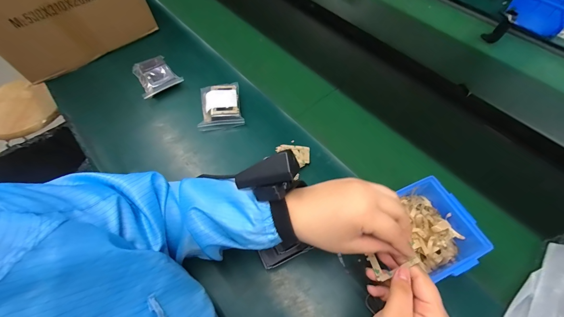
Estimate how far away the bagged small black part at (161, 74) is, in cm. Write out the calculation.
Opposite edges: (143, 98), (183, 78)
True size ≈ 10.2 cm
Apparent size = √((183 − 143)² + (98 − 78)²) = 45 px
Focal length ≈ 260 px
Depth = focal length × true size ÷ apparent size = 260 × 10.2 ÷ 45 = 58.9 cm
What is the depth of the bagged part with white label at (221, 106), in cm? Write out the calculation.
Opposite edges: (220, 84), (220, 129)
True size ≈ 9.3 cm
Apparent size = 129 − 84 = 45 px
Depth = focal length × true size ÷ apparent size = 260 × 9.3 ÷ 45 = 53.7 cm
